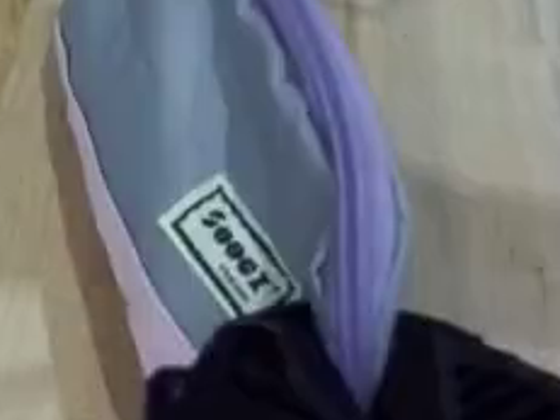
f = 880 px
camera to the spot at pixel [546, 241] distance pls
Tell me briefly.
14.4 inches or so.

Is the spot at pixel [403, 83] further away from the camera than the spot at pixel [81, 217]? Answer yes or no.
yes

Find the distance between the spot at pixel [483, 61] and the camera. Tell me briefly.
Around 16.5 inches.

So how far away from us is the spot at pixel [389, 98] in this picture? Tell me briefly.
Estimated at 15.1 inches.

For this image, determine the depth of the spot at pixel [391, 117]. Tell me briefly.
14.9 inches, roughly.

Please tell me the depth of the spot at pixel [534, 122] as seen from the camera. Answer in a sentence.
Its depth is about 16.0 inches.

